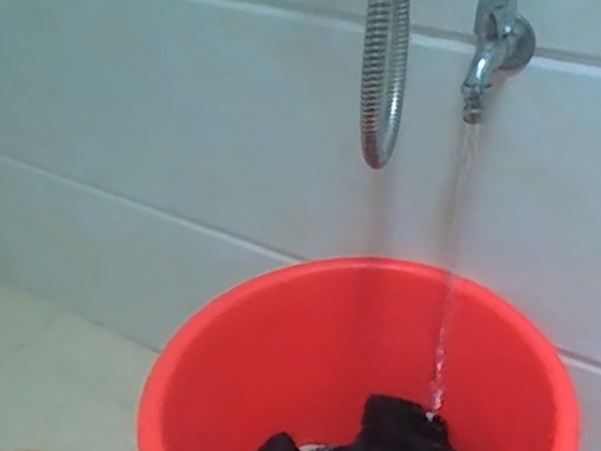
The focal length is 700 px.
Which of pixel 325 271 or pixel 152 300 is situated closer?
pixel 325 271

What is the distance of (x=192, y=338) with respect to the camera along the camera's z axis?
2.145 ft

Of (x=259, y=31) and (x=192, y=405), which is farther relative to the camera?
(x=259, y=31)

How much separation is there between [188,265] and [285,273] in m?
0.81

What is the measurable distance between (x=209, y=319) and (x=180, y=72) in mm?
508

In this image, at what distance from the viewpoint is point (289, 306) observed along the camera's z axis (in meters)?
0.70

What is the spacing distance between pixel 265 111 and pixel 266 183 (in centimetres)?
21.2

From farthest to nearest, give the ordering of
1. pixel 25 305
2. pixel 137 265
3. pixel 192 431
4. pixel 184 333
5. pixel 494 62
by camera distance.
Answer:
pixel 137 265 → pixel 25 305 → pixel 192 431 → pixel 184 333 → pixel 494 62

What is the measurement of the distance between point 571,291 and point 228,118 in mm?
733

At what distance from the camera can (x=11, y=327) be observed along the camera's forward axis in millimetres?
1218

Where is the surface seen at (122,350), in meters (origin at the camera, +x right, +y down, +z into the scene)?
(-0.280, 0.197, 1.103)

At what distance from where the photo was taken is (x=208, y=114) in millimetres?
1197

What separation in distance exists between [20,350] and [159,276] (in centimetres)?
40.4

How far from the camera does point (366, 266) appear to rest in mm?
719

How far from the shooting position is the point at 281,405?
771mm

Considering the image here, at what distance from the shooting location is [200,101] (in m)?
1.15

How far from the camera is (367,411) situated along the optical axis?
77.7 cm

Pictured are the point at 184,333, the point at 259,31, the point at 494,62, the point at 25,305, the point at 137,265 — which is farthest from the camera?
the point at 137,265

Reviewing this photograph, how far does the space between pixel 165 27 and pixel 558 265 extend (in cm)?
58.0

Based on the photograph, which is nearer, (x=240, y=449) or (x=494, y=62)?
(x=494, y=62)

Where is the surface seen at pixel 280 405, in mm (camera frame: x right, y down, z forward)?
(-22, 199, 769)

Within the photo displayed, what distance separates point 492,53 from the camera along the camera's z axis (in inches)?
20.69

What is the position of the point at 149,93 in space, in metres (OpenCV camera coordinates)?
(-0.235, -0.206, 1.099)
